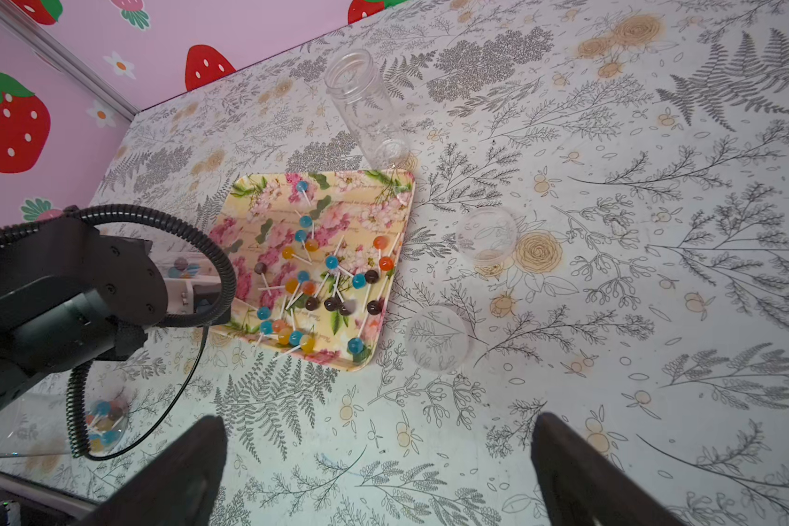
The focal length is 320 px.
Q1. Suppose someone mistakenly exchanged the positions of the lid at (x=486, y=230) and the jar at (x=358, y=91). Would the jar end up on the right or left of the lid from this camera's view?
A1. right

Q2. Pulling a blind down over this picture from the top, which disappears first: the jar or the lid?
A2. the jar

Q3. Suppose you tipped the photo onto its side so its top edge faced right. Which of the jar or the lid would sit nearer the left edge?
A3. the lid

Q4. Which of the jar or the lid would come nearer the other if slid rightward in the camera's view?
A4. the jar

